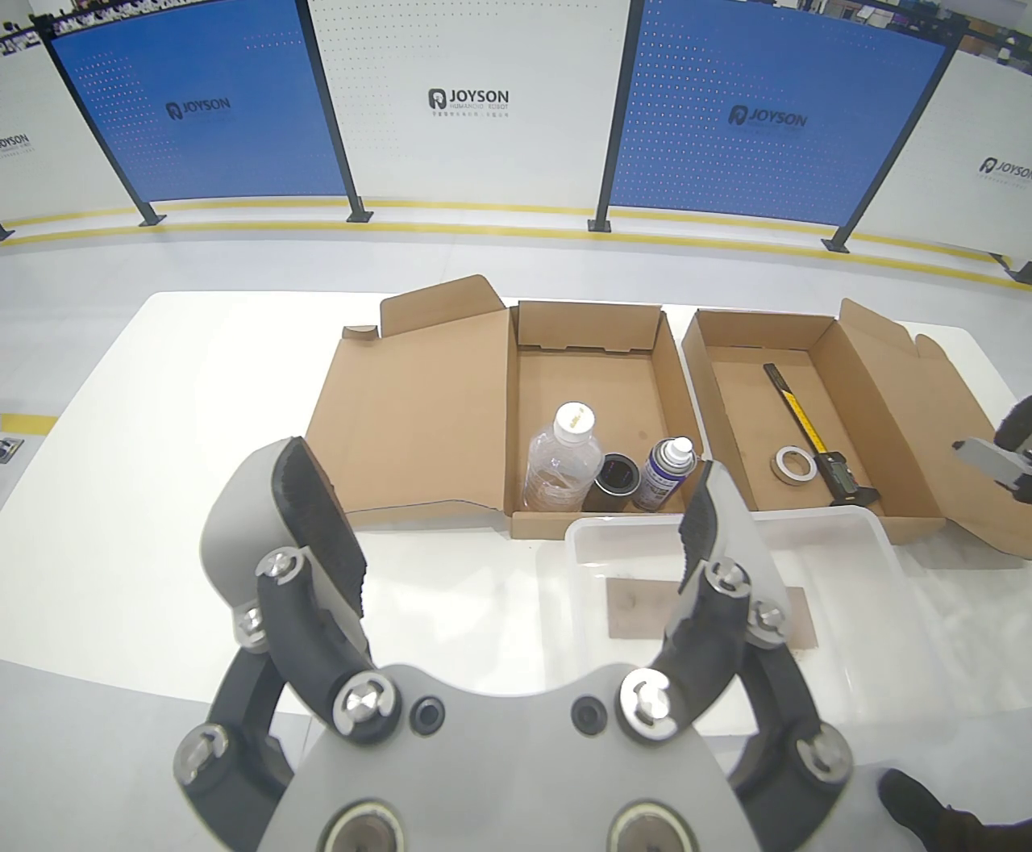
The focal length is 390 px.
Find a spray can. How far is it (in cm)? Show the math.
Location: (667, 465)
Edges: (647, 459), (679, 486)
Apparent span = sqrt((679 - 647)^2 + (486 - 459)^2) = 42 px
Physical span: about 4.0 cm
Distance from the camera = focal length * physical span / apparent span = 390 * 4.0 / 42 = 37.1 cm
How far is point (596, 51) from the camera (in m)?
1.65
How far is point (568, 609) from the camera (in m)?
0.40
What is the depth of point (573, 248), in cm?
217.7
